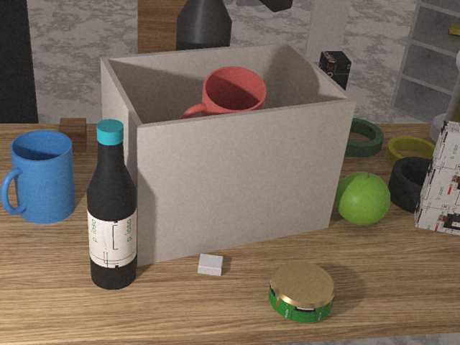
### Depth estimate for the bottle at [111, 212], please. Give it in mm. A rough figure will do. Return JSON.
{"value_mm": 752}

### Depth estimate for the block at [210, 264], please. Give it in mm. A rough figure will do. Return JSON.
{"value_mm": 860}

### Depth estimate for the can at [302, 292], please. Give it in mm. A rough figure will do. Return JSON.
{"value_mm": 802}

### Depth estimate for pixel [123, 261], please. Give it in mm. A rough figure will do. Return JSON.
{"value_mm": 803}

